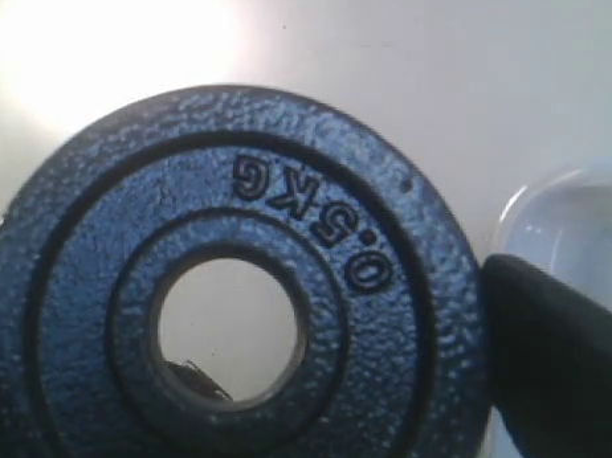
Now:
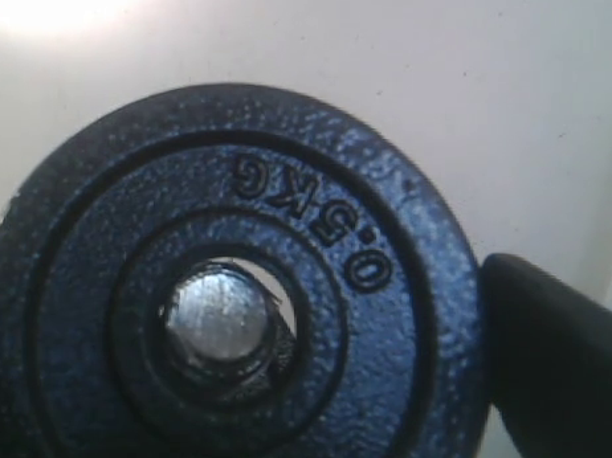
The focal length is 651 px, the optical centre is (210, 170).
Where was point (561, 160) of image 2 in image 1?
hidden
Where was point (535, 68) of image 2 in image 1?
hidden
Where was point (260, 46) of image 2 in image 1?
hidden
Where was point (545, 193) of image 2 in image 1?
hidden
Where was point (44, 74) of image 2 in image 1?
hidden
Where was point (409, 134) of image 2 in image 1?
hidden
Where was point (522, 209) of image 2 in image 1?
hidden
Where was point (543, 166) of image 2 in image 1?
hidden
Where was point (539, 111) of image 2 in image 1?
hidden
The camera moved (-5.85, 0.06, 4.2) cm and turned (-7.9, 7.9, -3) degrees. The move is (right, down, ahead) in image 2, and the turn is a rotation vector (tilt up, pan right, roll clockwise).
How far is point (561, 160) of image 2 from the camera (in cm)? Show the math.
In image 1: hidden, so can't triangulate
Depth ≈ 18.7 cm
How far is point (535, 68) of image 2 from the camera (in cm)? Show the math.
In image 1: hidden, so can't triangulate
Depth ≈ 18.9 cm
